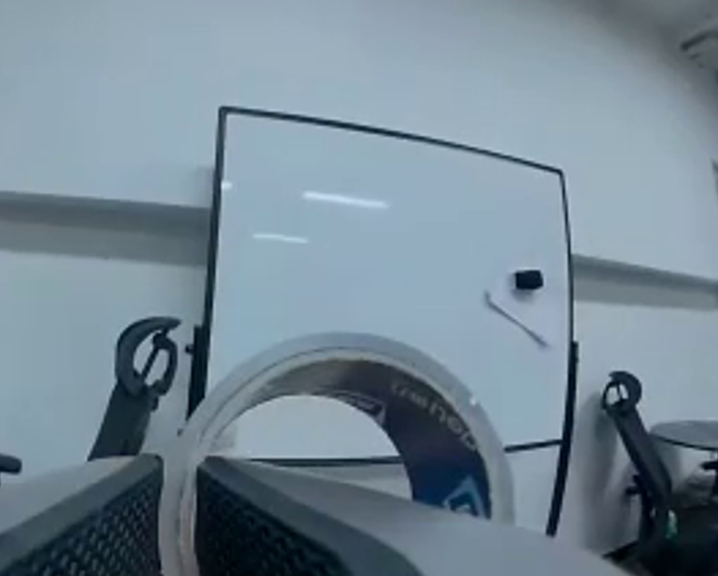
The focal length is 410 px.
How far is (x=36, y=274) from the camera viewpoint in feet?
3.08

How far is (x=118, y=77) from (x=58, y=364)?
0.89 m

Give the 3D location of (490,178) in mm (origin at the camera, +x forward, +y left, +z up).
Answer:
(1308, -413, 324)

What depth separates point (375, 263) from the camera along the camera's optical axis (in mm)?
1109

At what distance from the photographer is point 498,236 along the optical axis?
1.30 meters

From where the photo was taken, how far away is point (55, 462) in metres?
0.94

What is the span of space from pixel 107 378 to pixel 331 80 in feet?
3.86

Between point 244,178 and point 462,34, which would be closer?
point 244,178

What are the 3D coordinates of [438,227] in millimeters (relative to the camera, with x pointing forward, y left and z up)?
(1204, -224, 164)

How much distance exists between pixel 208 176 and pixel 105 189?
29.6 cm

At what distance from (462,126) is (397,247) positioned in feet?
2.13

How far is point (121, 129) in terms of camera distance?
3.145 ft

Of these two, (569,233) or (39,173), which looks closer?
(39,173)

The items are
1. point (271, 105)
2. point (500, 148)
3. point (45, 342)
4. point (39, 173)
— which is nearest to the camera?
point (39, 173)

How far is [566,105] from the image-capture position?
1.80 meters

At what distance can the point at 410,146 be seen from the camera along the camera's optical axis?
1.19 meters

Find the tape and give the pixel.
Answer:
[339,413]

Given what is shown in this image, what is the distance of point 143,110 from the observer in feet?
3.25
